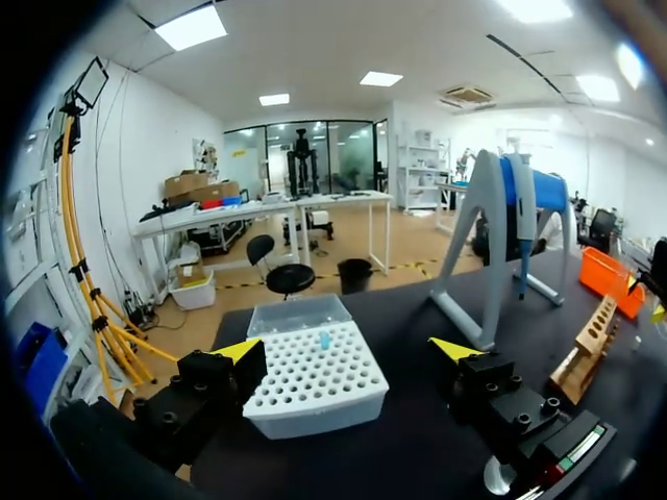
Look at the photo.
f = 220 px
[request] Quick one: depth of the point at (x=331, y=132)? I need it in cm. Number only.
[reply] 508.3
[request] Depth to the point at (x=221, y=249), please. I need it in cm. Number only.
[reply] 278.1
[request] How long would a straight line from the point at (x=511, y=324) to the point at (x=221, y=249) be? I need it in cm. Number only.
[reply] 321.6
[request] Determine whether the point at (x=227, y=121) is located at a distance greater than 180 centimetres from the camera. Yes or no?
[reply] yes
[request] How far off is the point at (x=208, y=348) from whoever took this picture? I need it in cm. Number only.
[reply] 118.8
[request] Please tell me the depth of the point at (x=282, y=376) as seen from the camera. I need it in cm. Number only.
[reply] 17.8
